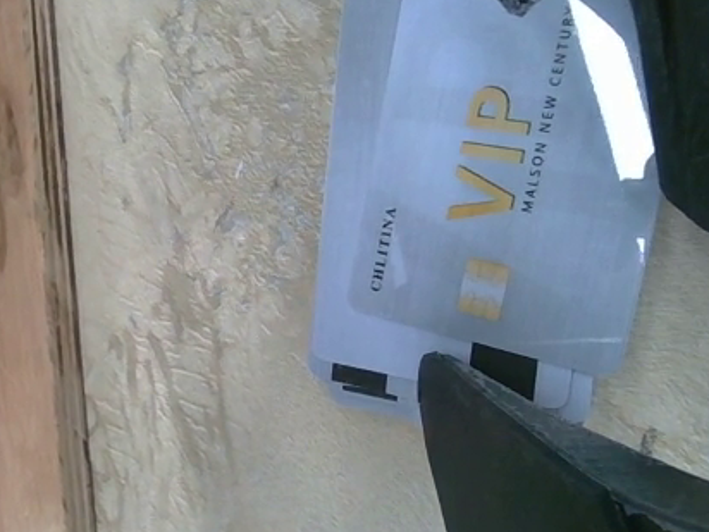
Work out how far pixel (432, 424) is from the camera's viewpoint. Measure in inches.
5.6 inches

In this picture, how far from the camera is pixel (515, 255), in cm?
14.7 centimetres

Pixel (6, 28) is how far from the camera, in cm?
21.1 centimetres

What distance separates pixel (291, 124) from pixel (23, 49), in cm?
9.0 centimetres

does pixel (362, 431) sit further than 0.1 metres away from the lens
Yes

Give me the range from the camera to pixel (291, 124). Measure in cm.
19.0 centimetres

